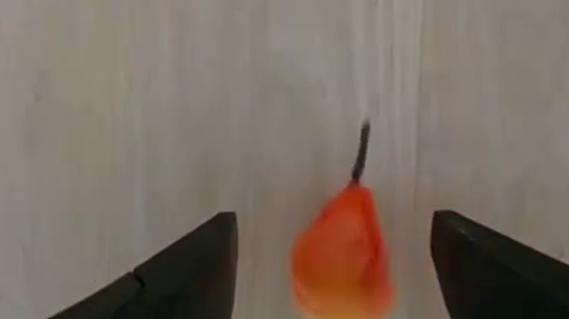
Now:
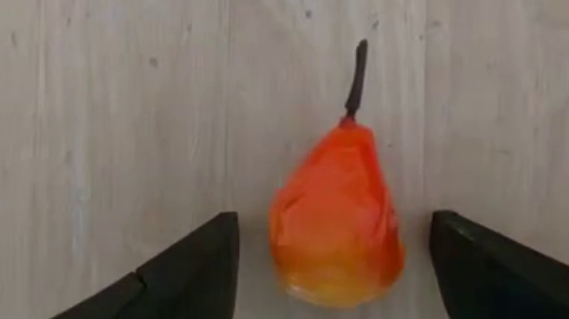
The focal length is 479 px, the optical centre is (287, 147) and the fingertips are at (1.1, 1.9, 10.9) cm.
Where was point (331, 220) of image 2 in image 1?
[338, 263]
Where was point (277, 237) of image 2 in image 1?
[295, 274]
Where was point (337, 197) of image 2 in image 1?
[343, 245]
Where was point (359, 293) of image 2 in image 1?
out of view
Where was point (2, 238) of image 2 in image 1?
[76, 262]
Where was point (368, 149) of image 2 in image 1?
[368, 207]
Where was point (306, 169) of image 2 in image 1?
[320, 221]
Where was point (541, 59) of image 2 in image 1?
[510, 131]
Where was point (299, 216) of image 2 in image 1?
[313, 259]
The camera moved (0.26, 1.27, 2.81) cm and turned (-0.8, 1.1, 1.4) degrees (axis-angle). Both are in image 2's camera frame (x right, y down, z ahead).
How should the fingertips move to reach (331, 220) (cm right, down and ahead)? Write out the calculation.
Same point in image 1: (338, 263)
Lens distortion: small
Corrected for the turn = (338, 263) rotated by (0.8, -1.1, -1.4) degrees = (331, 255)
Shift in y = 255 − 220 = 35 px
Pixels from centre = 255 − 147 = 108 px
Depth = (focal length × move down − pixels from centre × move ahead) ÷ shift = (479 × 1.27 − 108 × 2.81) ÷ 35 = (608.33 − 303.48) ÷ 35 = 304.85 ÷ 35 = 8.7 cm
Right of the camera = (x − centre x) × depth ÷ focal length = (331 − 287) × 8.7 ÷ 479 = 0.8 cm
Down from the camera = (y − centre y) × depth ÷ focal length = (220 − 147) × 8.7 ÷ 479 = 1.3 cm
From the fingertips = (right, down, depth) − fingertips = (0.8, 1.3, 8.7) − (1.1, 1.9, 10.9) = (-0.3, -0.6, -2.2) cm
Would closing now pinch that exact spot? maybe
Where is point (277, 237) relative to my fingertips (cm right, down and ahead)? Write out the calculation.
Same point in image 1: (295, 274)
Lens distortion: small
Corrected for the turn = (295, 274) rotated by (0.8, -1.1, -1.4) degrees = (289, 267)
Shift in y = 267 − 237 = 30 px
Pixels from centre = 267 − 147 = 120 px
Depth = (focal length × move down − pixels from centre × move ahead) ÷ shift = (479 × 1.27 − 120 × 2.81) ÷ 30 = (608.33 − 337.2) ÷ 30 = 271.13 ÷ 30 = 9.0 cm
Right of the camera = (x − centre x) × depth ÷ focal length = (277 − 287) × 9.0 ÷ 479 = -0.2 cm
Down from the camera = (y − centre y) × depth ÷ focal length = (237 − 147) × 9.0 ÷ 479 = 1.7 cm
From the fingertips = (right, down, depth) − fingertips = (-0.2, 1.7, 9.0) − (1.1, 1.9, 10.9) = (-1.3, -0.2, -1.9) cm
Would closing now pinch that exact spot? yes
